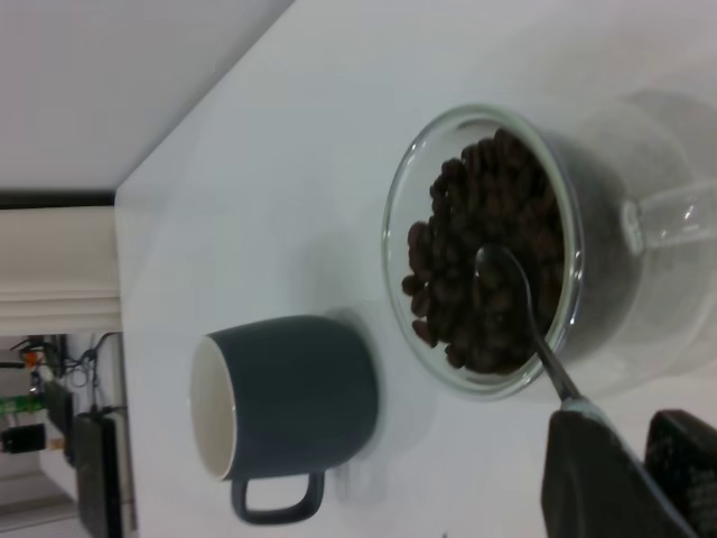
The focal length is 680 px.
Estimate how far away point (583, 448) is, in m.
0.108
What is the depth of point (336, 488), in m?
0.440
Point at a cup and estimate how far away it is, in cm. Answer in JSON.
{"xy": [285, 392], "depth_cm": 35.9}
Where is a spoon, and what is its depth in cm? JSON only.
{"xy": [491, 254], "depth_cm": 21.2}
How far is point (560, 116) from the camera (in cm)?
27.2
